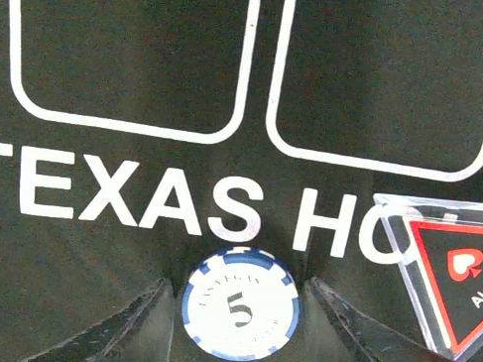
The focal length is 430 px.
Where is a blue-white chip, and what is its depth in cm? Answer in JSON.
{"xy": [240, 309], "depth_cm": 14.1}
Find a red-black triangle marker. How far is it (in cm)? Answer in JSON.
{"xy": [482, 262], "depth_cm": 13.7}
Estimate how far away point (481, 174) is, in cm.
13.6
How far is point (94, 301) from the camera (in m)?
0.155
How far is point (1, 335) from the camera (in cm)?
16.0
